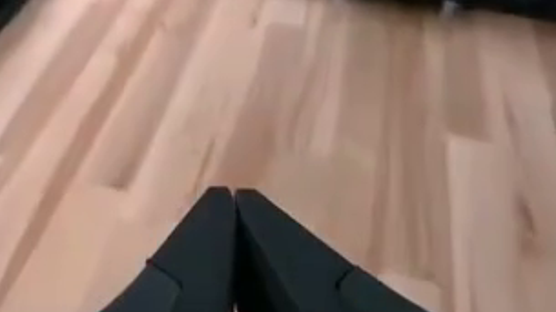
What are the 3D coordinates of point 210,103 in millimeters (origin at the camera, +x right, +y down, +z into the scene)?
(-58, -45, 495)

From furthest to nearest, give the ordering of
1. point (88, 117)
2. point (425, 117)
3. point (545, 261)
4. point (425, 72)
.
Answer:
1. point (425, 72)
2. point (425, 117)
3. point (88, 117)
4. point (545, 261)

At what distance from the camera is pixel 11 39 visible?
523 mm

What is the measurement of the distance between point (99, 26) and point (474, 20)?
379 mm

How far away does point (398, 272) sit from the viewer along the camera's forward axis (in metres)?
0.40

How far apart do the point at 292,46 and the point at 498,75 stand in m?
0.19

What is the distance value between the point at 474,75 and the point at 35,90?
1.284ft

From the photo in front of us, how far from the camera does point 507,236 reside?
43.5 centimetres

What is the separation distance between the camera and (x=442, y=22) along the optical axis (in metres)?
0.62

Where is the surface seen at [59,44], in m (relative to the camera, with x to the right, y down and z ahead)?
(-0.205, -0.104, 0.525)

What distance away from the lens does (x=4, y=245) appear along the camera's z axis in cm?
37.1

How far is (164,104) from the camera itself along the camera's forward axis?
1.594 ft

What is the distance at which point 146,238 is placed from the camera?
1.284ft

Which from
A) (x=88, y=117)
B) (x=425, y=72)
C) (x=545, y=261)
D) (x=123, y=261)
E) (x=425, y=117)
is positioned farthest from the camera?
(x=425, y=72)

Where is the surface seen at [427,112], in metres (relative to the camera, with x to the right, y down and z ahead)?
(0.123, -0.038, 0.519)

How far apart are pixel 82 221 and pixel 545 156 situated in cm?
35.8

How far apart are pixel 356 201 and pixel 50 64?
0.29m

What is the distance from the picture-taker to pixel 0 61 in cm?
50.0

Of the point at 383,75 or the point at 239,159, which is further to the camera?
the point at 383,75

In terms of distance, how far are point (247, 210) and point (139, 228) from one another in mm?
316

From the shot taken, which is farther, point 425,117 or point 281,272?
point 425,117

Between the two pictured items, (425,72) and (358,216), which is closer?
(358,216)

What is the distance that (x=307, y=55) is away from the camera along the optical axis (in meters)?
0.56
